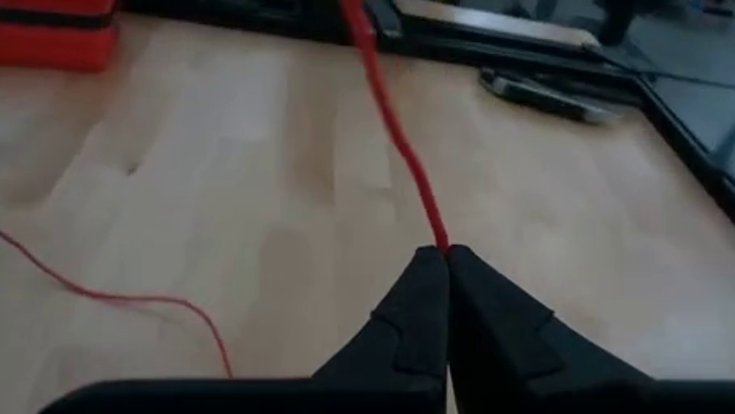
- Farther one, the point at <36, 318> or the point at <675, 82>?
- Farther: the point at <675, 82>
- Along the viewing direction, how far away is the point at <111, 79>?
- Around 43.1 centimeters.
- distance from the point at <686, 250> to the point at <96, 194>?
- It's about 41.8 centimeters.
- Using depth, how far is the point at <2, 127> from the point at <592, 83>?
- 54.6 centimeters or so.
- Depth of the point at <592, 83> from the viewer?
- 57.3 centimeters or so.
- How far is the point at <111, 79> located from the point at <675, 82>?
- My estimate is 305.3 centimeters.
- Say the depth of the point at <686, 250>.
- Maybe 39.4 centimeters.
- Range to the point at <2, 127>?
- About 36.4 centimeters from the camera.
